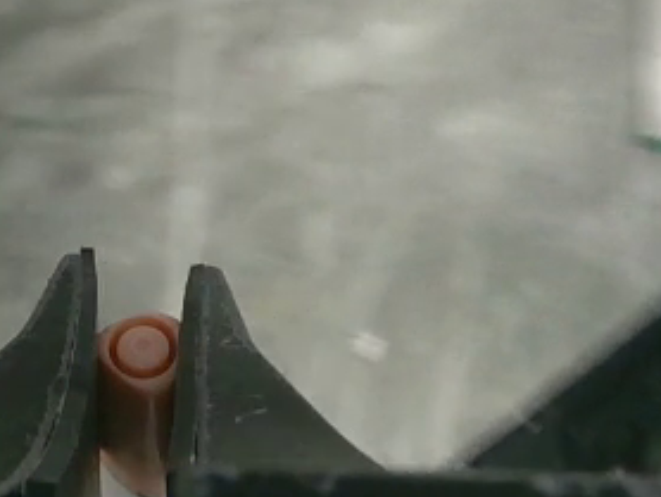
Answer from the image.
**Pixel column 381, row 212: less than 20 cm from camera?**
nope

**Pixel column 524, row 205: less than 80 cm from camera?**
yep

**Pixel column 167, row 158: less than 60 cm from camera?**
yep

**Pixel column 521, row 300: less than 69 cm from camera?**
yep

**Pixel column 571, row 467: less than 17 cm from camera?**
nope

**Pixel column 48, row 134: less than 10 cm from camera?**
nope

